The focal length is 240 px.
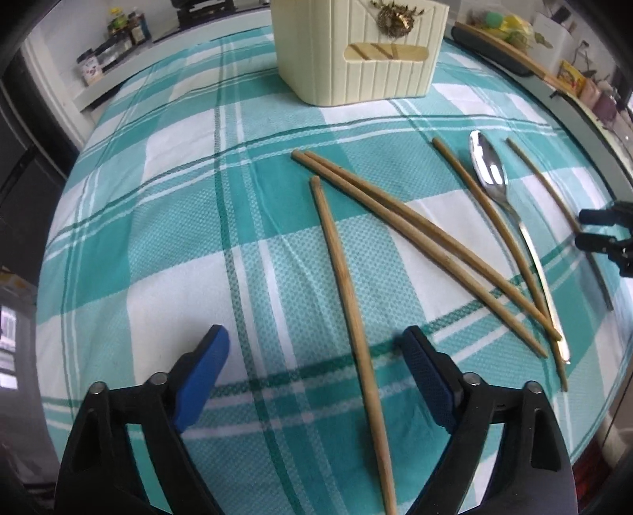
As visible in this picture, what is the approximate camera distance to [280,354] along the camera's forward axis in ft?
0.385

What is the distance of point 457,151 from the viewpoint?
0.177 metres

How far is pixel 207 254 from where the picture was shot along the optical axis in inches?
5.56

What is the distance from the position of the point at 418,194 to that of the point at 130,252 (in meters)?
0.214

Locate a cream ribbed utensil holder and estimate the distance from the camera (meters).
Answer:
(356, 56), 0.155 meters

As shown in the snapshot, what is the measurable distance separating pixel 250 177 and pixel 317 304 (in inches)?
4.10

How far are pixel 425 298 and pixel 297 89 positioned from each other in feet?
0.735

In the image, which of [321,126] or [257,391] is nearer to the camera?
[257,391]

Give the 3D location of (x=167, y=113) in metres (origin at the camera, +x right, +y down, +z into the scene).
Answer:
(-0.184, -0.187, 0.223)

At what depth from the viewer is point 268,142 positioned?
0.592ft

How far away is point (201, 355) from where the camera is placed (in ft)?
0.273

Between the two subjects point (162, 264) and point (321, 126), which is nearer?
point (162, 264)

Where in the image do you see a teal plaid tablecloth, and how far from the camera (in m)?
[158,246], 0.147 m

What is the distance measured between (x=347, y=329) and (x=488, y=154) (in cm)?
17.8

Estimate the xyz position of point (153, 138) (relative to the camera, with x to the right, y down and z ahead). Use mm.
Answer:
(-179, -137, 202)

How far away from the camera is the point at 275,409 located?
0.348 ft

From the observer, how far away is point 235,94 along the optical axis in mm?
224

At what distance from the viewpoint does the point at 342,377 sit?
0.112 meters

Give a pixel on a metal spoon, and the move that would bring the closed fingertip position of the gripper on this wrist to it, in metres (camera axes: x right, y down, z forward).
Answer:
[490,174], offset (0.142, -0.105, 0.019)

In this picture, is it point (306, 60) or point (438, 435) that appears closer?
point (438, 435)
